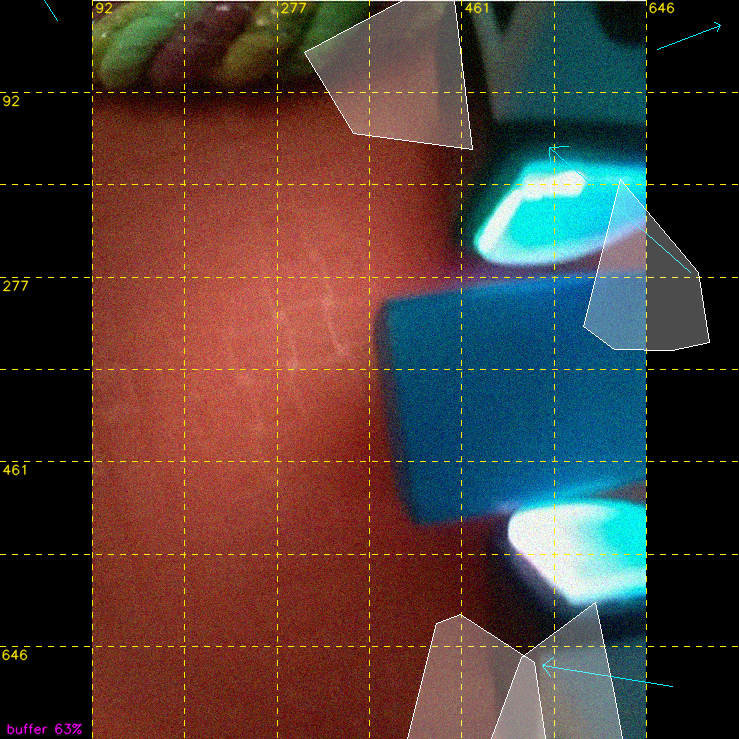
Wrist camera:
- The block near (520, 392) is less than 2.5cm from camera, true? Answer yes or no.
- No.
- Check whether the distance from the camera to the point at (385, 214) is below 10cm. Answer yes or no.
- Yes.
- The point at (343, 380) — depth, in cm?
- 6.4cm.
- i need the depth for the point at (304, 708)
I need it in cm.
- 6.0cm.
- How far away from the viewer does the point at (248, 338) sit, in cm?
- 6.3cm.
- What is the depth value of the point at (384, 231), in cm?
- 6.5cm.
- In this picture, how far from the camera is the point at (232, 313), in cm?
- 6.3cm.
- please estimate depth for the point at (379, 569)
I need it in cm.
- 6.2cm.
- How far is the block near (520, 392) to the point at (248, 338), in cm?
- 4.3cm.
